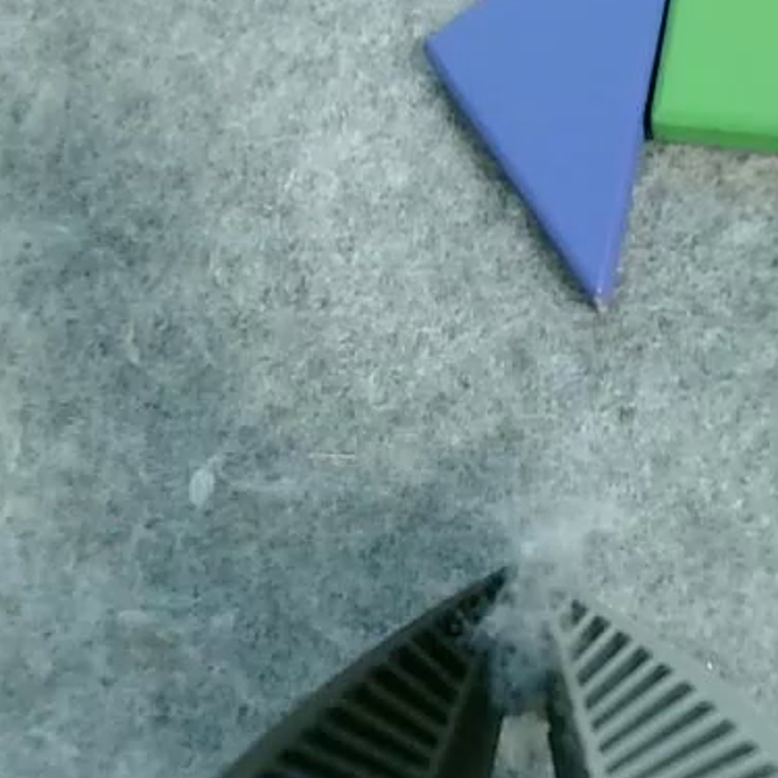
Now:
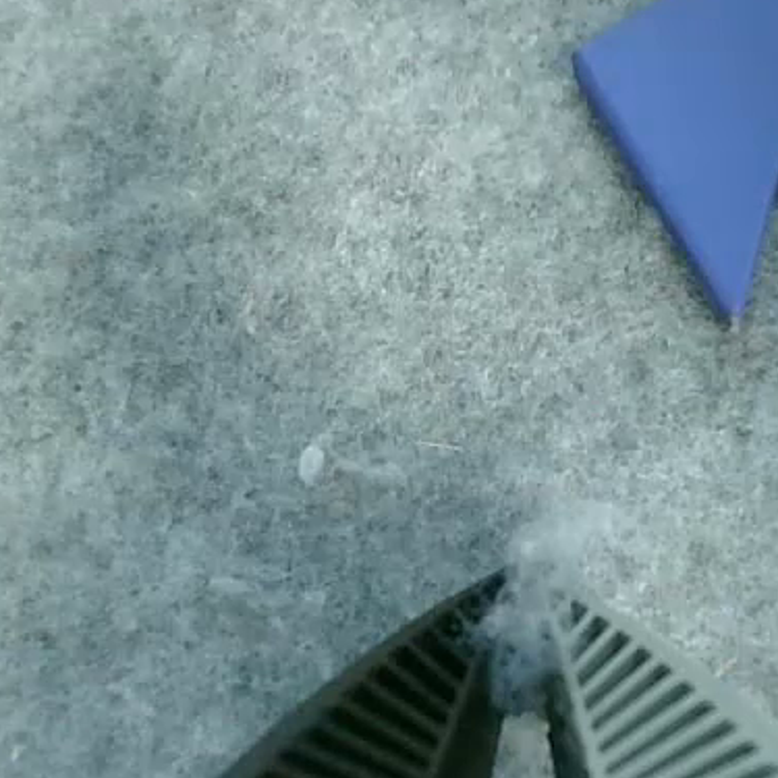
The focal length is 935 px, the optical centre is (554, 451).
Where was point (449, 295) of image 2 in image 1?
[327, 304]
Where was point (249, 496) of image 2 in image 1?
[150, 527]
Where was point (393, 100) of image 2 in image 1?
[252, 115]
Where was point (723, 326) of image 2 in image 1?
[595, 308]
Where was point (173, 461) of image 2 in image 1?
[70, 499]
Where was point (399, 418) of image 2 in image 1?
[290, 432]
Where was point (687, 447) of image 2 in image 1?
[574, 431]
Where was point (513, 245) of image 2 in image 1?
[385, 248]
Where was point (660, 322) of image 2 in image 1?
[536, 310]
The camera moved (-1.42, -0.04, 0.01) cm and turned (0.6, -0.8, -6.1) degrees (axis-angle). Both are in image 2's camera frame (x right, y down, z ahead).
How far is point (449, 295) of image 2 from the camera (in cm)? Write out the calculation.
Same point in image 1: (327, 304)
Lens distortion: small
Without the rotation = (327, 304) rotated by (-0.6, 0.8, 6.1) degrees = (357, 292)
Disparity in x = 357 - 449 = -92 px
Pixels from centre = 357 - 554 = -197 px
Depth = (focal length * move right - pixels from centre * move ahead) / disparity = (935 * (-1.42) - (-197) * 0.01) / (-92) = (-1327.7 - (-1.97)) / (-92) = -1325.73 / (-92) = 14.4 cm
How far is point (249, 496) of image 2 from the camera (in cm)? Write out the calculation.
Same point in image 1: (150, 527)
Lens distortion: small
Without the rotation = (150, 527) rotated by (-0.6, 0.8, 6.1) degrees = (159, 494)
Disparity in x = 159 - 249 = -90 px
Pixels from centre = 159 - 554 = -395 px
Depth = (focal length * move right - pixels from centre * move ahead) / disparity = (935 * (-1.42) - (-395) * 0.01) / (-90) = (-1327.7 - (-3.95)) / (-90) = -1323.75 / (-90) = 14.7 cm
